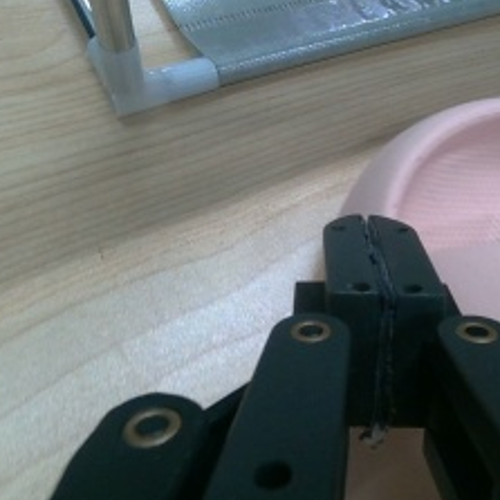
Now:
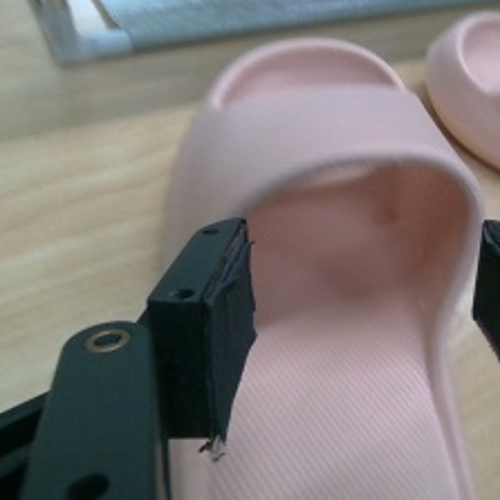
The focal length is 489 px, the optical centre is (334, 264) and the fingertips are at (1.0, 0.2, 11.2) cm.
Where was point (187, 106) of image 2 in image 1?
[304, 178]
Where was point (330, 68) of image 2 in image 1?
out of view
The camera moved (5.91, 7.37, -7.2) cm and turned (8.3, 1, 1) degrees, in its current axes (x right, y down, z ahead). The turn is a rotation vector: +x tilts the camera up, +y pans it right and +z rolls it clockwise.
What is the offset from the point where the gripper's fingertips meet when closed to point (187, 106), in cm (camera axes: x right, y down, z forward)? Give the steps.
In image 1: (304, 178)
Lens distortion: small
Without the rotation = (304, 178) rotated by (-8.3, -1, -1) degrees = (295, 250)
Disparity in y = 250 − 106 = 144 px
Pixels from centre = 250 − 264 = -14 px
Depth = (focal length × move down − pixels from centre × move ahead) ÷ disparity = (489 × 7.37 − (-14) × (-7.2)) ÷ 144 = (3603.93 − 100.8) ÷ 144 = 3503.13 ÷ 144 = 24.3 cm
Right of the camera = (x − centre x) × depth ÷ focal length = (187 − 334) × 24.3 ÷ 489 = -7.3 cm
Down from the camera = (y − centre y) × depth ÷ focal length = (106 − 264) × 24.3 ÷ 489 = -7.9 cm
From the fingertips = (right, down, depth) − fingertips = (-7.3, -7.9, 24.3) − (1.0, 0.2, 11.2) = (-8.3, -8.1, 13.1) cm
If I closed now, would that point be between the fingertips? no
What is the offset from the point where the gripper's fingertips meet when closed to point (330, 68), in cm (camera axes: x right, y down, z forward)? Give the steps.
In image 1: out of view, so can't triangulate
Estimated depth ≈ 22.2 cm
Right of the camera = (x − centre x) × depth ÷ focal length = (330 − 334) × 22.2 ÷ 489 = -0.2 cm
Down from the camera = (y − centre y) × depth ÷ focal length = (68 − 264) × 22.2 ÷ 489 = -8.9 cm
From the fingertips = (right, down, depth) − fingertips = (-0.2, -8.9, 22.2) − (1.0, 0.2, 11.2) = (-1.2, -9.1, 11.0) cm
If I closed now, would that point be between the fingertips? no
